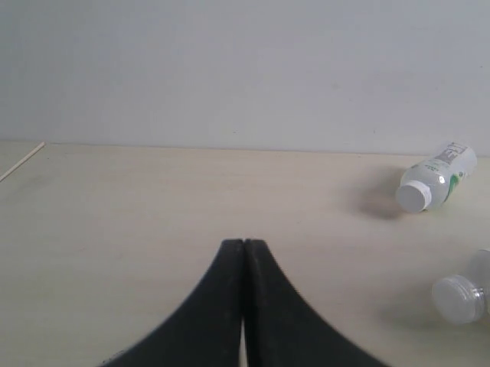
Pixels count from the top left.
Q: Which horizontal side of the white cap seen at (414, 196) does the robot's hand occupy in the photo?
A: Left.
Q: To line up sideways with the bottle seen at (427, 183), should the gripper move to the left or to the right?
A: Right.
